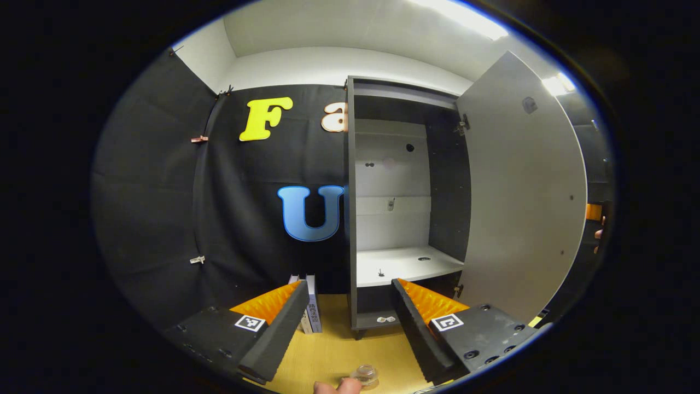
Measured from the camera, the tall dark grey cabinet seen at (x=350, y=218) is 39 cm away.
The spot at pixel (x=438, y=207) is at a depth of 62 cm.
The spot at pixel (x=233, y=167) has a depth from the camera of 75 cm.
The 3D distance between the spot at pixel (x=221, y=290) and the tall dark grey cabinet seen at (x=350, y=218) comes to 98 cm.
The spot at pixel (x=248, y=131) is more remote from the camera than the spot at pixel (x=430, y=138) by 11 cm.
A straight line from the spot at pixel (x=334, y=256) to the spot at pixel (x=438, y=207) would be 55 cm long.
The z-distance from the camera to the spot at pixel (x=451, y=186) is 53 cm.
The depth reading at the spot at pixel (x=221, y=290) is 68 cm.
